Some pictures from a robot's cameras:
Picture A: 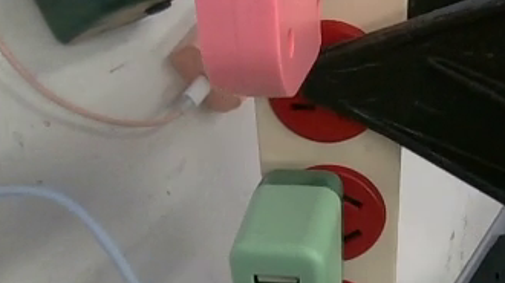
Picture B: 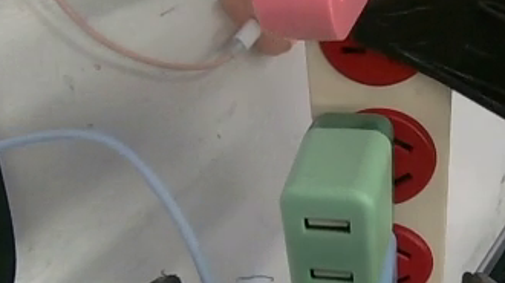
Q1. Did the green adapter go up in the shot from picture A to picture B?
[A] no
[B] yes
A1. [B]

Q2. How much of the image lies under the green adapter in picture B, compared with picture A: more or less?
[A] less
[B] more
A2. [B]

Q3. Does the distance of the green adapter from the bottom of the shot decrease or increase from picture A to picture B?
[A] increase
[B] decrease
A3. [A]

